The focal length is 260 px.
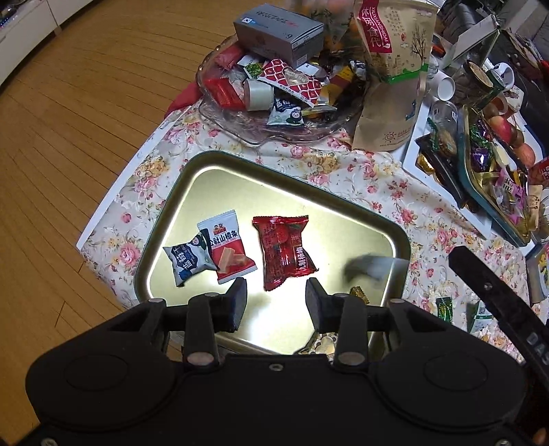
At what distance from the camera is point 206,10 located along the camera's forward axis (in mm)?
823

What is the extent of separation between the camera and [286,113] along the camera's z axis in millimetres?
319

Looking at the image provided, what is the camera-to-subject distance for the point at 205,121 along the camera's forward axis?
1.040 feet

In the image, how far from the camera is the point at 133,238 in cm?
27.2

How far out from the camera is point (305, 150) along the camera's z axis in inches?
12.47

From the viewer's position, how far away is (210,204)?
30.0cm

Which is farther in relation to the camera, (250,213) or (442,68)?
(442,68)

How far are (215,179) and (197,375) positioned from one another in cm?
27.8

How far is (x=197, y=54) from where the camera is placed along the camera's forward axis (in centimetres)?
72.8

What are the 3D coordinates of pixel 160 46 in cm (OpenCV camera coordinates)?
(-44.6, -67.6, 72.7)

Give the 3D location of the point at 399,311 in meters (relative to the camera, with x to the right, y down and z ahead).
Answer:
(0.045, 0.032, 0.083)

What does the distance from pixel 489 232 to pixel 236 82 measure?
505mm

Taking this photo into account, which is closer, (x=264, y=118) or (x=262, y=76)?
(x=262, y=76)

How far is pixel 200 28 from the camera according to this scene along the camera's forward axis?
30.54 inches

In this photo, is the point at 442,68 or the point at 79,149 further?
the point at 79,149

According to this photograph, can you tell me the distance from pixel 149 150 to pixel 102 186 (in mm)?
397

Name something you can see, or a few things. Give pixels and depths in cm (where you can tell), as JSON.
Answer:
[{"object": "red-and-white packet", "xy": [228, 247], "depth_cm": 28.1}, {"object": "little gold candy", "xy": [359, 293]}, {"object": "glass dish", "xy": [240, 126]}, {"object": "gold tray", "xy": [240, 191], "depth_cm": 31.0}, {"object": "flowered cloth", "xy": [377, 185], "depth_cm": 33.9}, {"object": "red packet", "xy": [284, 247], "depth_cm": 27.2}]

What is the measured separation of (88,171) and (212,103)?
526mm
